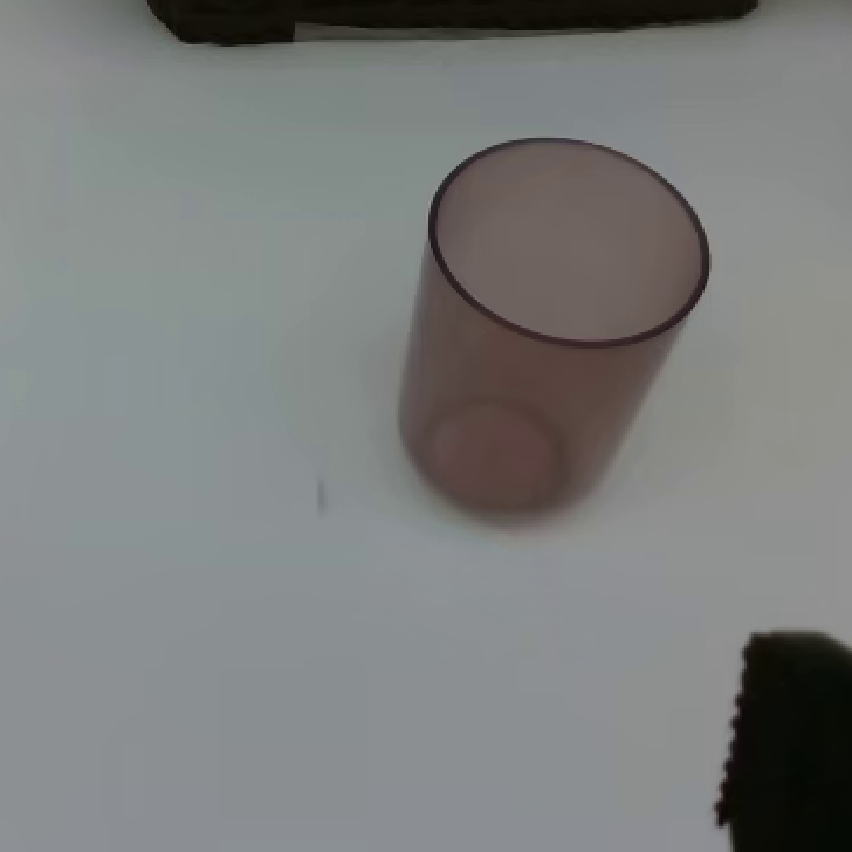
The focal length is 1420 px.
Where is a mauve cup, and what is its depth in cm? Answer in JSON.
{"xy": [569, 260], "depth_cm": 38.9}
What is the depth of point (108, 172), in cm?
48.9
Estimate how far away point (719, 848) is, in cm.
35.5
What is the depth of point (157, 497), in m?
0.411
